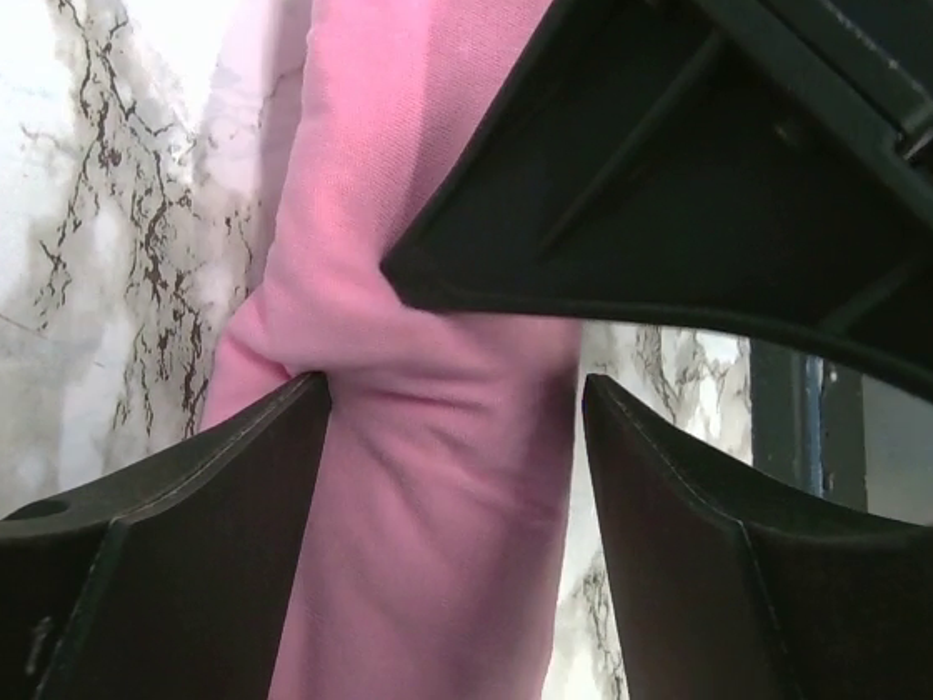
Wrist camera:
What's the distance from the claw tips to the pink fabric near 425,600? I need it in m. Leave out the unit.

0.046

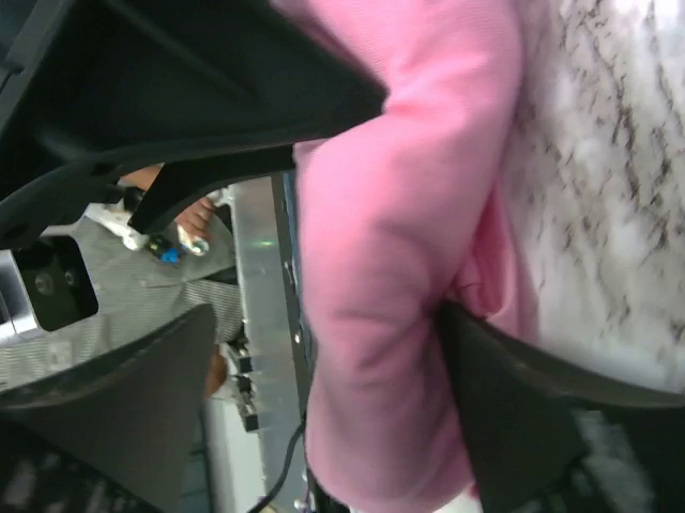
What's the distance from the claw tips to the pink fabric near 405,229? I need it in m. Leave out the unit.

0.051

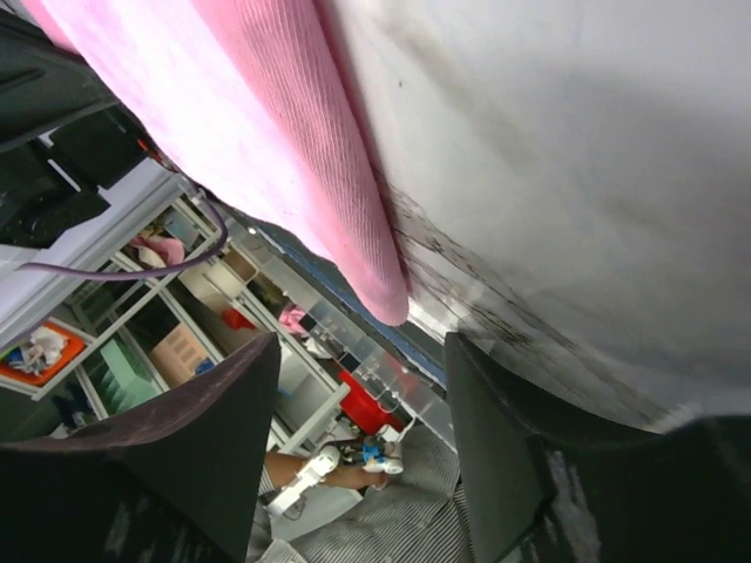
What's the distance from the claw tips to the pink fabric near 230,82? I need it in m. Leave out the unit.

0.084

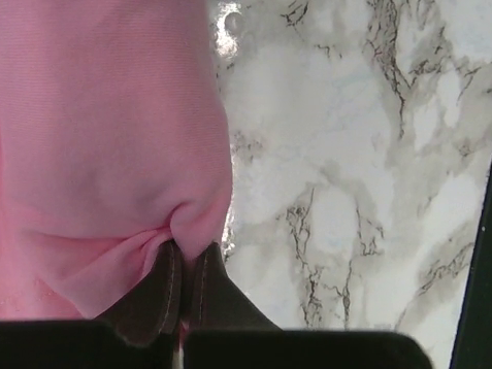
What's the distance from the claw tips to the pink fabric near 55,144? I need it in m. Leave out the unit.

0.061

